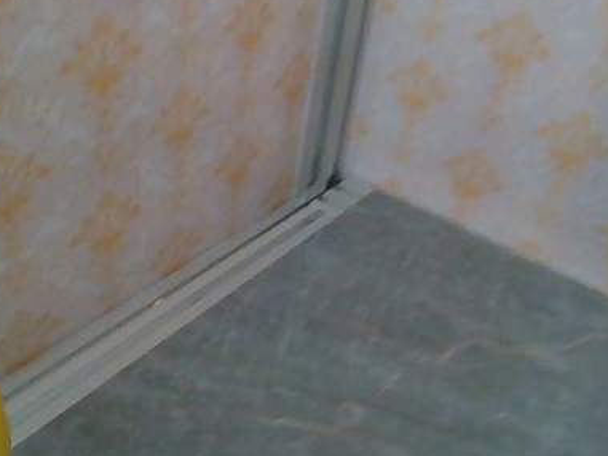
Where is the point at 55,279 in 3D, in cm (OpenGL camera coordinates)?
(-16.7, -3.5, -42.3)

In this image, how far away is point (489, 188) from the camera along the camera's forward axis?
1.855 feet

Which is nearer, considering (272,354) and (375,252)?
(272,354)

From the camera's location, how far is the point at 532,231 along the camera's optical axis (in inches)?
21.90

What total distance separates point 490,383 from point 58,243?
0.30 m

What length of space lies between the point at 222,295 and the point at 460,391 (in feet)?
0.56

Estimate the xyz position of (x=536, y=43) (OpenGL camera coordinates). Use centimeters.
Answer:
(18.6, 14.7, -49.2)

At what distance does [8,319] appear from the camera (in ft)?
1.33

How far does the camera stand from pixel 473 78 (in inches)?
21.04

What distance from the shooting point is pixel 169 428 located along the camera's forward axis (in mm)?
352

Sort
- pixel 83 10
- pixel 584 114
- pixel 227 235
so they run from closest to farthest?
pixel 83 10 → pixel 584 114 → pixel 227 235

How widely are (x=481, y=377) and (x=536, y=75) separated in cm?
24.8

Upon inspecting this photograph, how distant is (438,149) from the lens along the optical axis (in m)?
0.58

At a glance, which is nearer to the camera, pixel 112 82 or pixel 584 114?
pixel 112 82

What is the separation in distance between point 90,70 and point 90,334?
179mm

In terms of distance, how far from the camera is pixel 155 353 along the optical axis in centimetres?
39.4

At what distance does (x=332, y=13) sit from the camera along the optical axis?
0.55m

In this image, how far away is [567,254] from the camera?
0.54 m

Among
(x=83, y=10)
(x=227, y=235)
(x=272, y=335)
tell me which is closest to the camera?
(x=83, y=10)

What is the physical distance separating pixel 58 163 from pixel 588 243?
42.3 centimetres

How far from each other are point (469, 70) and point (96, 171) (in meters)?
0.32

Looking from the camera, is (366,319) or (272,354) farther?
(366,319)

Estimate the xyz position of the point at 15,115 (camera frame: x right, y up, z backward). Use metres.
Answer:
(-0.160, 0.062, -0.341)
